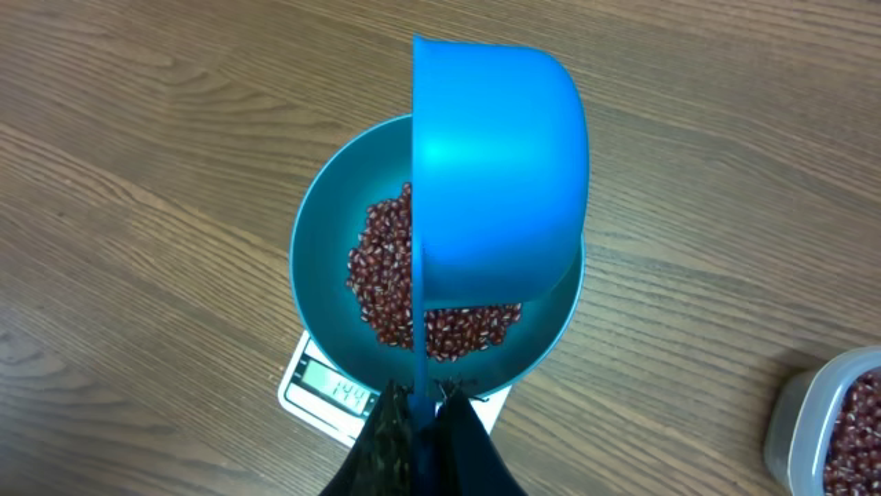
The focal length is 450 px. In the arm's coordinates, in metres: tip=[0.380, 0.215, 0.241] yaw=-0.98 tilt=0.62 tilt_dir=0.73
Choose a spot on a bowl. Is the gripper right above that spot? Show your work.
Bowl: pixel (365, 172)
Where the gripper would land: (467, 358)
Gap right in the picture ≈ -0.068 m
Gap up in the picture ≈ 0.120 m
Picture right, in the arm's axes = (cos(yaw), sin(yaw)) = (cos(-0.98), sin(-0.98)) = (0.557, -0.830)
Picture up, in the arm's axes = (-sin(yaw), cos(yaw)) = (0.830, 0.557)
Move = gap right × picture right + gap up × picture up = -0.068 × (0.557, -0.830) + 0.120 × (0.830, 0.557) = (0.062, 0.123) m
New position = tip + move = (0.380, 0.215) + (0.062, 0.123) = (0.442, 0.338) m
Length of the move = √(0.062² + 0.123²) = 0.138 m
Lined up (within 0.02 m)? 0.138 ≥ 0.02, so no
